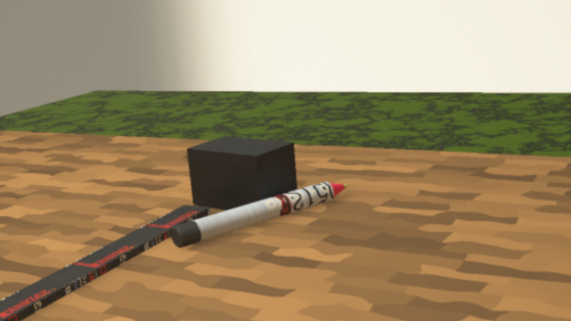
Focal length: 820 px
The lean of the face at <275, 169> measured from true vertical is 0 deg.
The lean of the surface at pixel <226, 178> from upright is 0 deg.
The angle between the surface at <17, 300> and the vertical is 90 deg.
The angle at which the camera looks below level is 14 deg.
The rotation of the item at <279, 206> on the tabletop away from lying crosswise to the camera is 38 deg.
